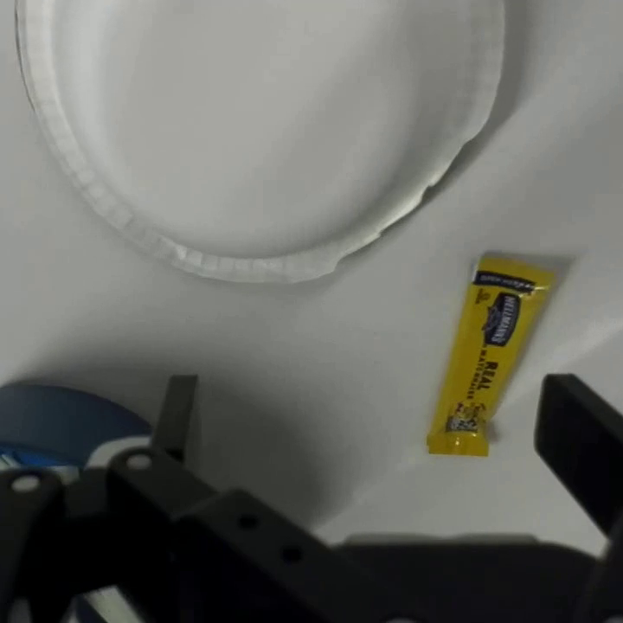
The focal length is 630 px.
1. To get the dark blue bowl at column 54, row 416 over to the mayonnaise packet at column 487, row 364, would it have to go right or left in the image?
right
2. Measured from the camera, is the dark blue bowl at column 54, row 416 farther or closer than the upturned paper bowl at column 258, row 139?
farther
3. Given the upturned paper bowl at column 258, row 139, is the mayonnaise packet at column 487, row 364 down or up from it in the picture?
down
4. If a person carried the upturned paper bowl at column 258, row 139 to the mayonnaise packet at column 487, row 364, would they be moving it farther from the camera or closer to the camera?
farther
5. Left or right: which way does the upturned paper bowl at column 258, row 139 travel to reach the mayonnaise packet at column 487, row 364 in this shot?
right
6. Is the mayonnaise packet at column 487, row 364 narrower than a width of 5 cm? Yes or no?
yes
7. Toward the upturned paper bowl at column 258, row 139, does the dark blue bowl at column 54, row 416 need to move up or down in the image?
up
